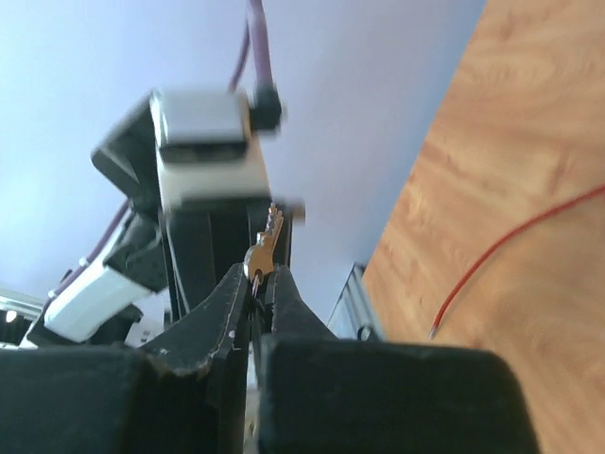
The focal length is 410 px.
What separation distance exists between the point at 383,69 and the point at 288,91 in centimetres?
16.1

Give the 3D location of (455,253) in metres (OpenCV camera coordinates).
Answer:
(0.177, 0.030, 0.488)

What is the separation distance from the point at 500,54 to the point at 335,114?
26.5cm

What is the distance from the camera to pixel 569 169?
1.180 feet

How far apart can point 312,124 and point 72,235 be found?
50.9 centimetres

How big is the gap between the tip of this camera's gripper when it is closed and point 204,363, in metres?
0.091

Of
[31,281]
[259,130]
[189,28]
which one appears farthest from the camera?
[31,281]

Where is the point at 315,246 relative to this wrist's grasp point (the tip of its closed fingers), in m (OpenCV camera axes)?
(0.041, 0.020, 0.650)

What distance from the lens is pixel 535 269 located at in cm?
36.0

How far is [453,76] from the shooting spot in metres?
0.695

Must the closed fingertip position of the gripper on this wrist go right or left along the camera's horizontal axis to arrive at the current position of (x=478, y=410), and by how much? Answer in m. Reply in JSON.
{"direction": "right", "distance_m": 0.031}

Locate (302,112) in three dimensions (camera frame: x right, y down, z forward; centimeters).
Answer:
(-0.2, -19.9, 70.2)

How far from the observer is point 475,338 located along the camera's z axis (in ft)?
1.338

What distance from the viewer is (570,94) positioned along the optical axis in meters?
0.387

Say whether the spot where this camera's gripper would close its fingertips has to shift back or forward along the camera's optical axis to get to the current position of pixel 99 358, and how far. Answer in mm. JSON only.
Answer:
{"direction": "back", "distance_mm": 116}

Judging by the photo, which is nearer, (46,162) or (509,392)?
(509,392)

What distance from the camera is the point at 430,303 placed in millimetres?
505

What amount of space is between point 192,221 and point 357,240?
62.3 cm

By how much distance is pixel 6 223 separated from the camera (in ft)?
2.437

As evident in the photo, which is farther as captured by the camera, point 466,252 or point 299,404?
point 466,252

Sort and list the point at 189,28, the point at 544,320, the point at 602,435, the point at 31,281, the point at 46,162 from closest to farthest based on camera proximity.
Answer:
the point at 602,435 → the point at 544,320 → the point at 189,28 → the point at 46,162 → the point at 31,281

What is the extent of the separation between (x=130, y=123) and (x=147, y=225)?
9.2cm

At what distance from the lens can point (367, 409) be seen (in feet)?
0.101

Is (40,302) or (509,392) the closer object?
(509,392)

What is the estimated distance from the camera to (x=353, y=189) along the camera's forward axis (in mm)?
760

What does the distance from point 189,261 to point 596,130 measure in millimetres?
342

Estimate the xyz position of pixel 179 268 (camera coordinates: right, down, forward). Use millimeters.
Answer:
(-62, 20, 198)
